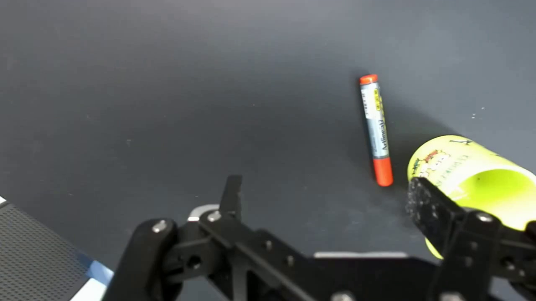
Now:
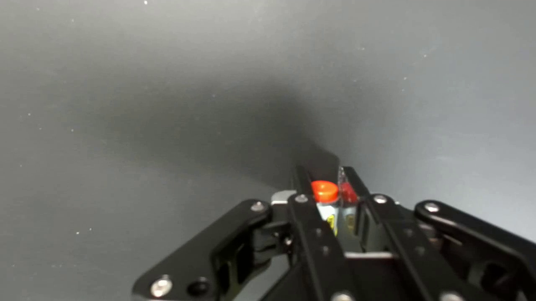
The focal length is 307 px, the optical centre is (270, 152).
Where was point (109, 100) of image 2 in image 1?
[273, 34]
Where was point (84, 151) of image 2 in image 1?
[259, 61]
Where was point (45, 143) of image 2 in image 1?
[242, 57]
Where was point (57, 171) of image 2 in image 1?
[246, 72]
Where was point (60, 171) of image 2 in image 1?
[247, 72]
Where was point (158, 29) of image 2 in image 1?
out of view
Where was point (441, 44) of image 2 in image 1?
out of view
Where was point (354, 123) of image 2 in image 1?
[398, 39]
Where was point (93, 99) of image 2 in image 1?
[266, 34]
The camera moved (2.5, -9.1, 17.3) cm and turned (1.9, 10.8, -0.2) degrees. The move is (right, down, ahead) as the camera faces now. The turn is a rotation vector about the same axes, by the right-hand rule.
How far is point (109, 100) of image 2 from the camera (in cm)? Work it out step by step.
Match in image 1: (273, 34)
Lens distortion: small
Corrected for the turn = (273, 34) rotated by (-1.9, -10.8, 0.2) degrees = (215, 44)
Parallax in x = 215 - 109 = 106 px
Pixels from centre = 215 - 270 = -55 px
Depth = (focal length * move right - pixels from centre * move ahead) / parallax = (307 * 2.5 - (-55) * 17.3) / 106 = (767.5 - (-951.5)) / 106 = 1719 / 106 = 16.2 cm
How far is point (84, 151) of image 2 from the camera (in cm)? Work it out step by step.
Match in image 1: (259, 61)
Lens distortion: small
Corrected for the turn = (259, 61) rotated by (-1.9, -10.8, 0.2) degrees = (201, 70)
Parallax in x = 201 - 84 = 117 px
Pixels from centre = 201 - 270 = -69 px
Depth = (focal length * move right - pixels from centre * move ahead) / parallax = (307 * 2.5 - (-69) * 17.3) / 117 = (767.5 - (-1193.7)) / 117 = 1961.2 / 117 = 16.8 cm
